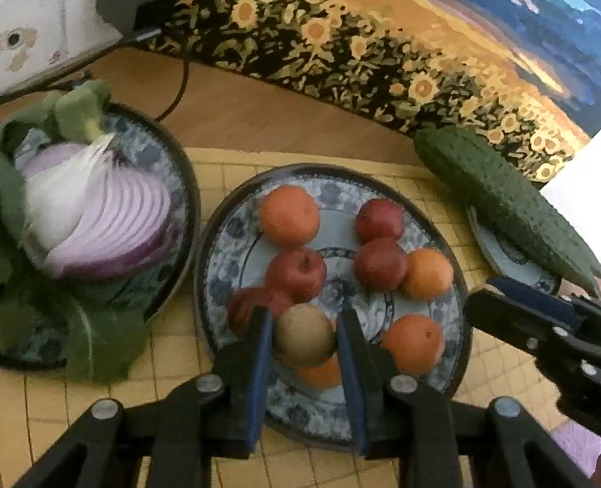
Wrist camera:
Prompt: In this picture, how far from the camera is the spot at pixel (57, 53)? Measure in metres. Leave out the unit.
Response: 0.202

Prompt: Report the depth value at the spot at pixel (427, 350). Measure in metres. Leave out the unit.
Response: 0.165

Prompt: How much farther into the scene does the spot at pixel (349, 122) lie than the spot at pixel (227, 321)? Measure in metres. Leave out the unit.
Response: 0.139

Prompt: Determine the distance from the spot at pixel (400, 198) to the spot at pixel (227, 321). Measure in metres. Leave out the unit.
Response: 0.147

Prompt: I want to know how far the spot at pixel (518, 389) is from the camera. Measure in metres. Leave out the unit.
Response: 0.215

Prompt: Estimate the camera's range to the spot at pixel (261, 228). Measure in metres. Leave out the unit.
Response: 0.200

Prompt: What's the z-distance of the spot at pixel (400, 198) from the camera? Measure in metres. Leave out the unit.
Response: 0.236

